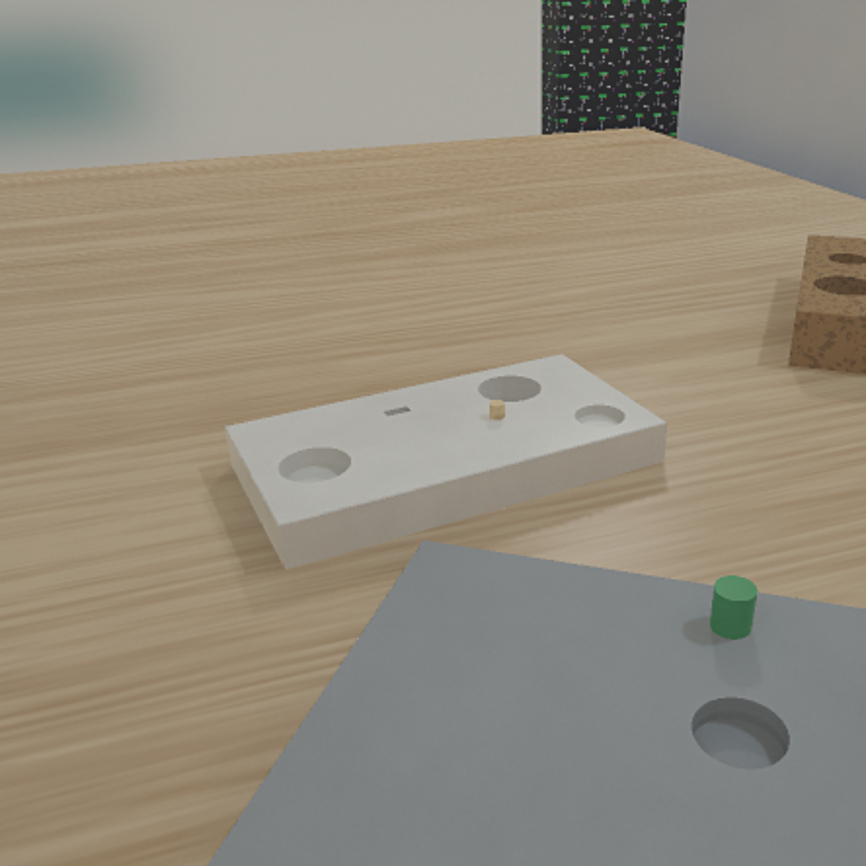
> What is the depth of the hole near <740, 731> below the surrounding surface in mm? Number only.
7
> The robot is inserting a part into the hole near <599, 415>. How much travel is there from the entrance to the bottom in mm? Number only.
4
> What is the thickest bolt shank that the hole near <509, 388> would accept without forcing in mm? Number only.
27
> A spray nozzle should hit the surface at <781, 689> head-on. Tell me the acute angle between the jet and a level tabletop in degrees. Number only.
90
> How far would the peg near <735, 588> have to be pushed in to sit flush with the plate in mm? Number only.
14
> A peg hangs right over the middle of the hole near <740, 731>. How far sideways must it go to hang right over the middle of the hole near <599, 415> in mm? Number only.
165
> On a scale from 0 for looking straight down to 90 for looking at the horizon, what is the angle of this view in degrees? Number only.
63
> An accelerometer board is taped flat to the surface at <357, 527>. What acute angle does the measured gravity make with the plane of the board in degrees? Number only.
0
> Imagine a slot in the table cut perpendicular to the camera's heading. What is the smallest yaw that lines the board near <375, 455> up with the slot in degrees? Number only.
23
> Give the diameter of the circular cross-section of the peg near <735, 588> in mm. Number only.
12
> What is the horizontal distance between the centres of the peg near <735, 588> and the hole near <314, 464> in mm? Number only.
159
